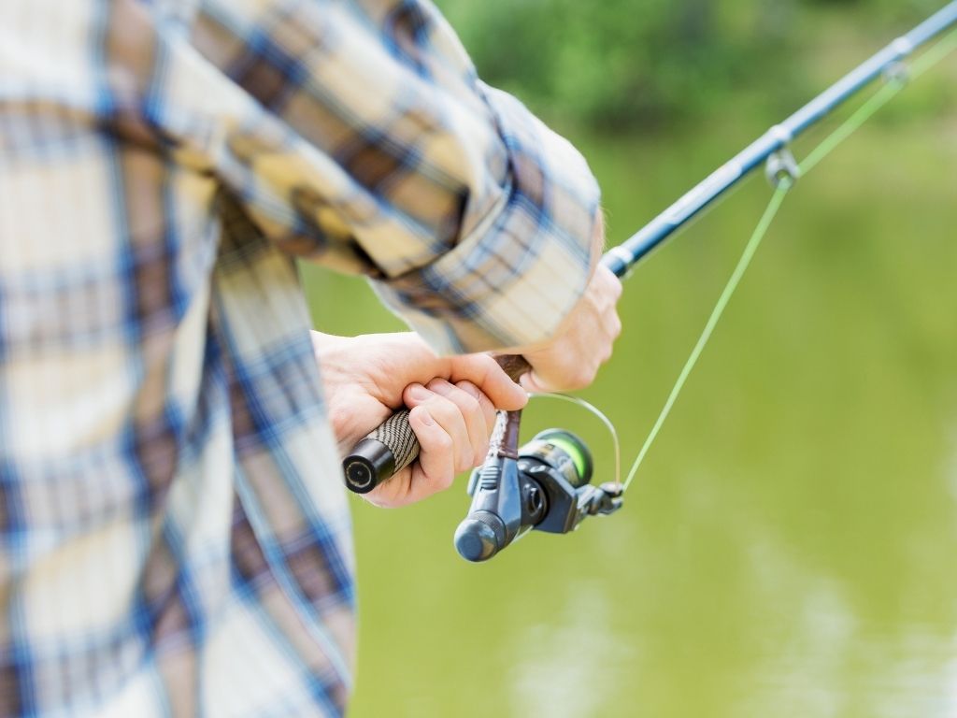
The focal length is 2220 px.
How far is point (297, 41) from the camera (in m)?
0.97
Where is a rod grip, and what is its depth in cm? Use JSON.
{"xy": [398, 442], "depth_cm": 128.9}
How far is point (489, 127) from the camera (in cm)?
103.2
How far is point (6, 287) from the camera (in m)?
0.94
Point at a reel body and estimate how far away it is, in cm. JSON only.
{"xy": [531, 493], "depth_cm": 150.4}
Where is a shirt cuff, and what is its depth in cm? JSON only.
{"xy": [510, 248], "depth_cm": 104.3}
